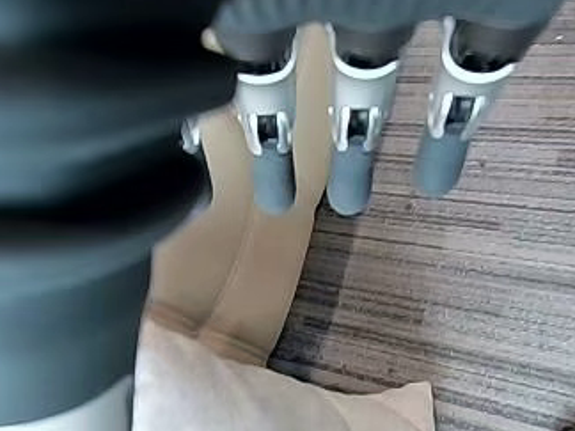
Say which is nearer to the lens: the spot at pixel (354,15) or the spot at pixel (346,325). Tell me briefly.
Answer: Should be the spot at pixel (354,15).
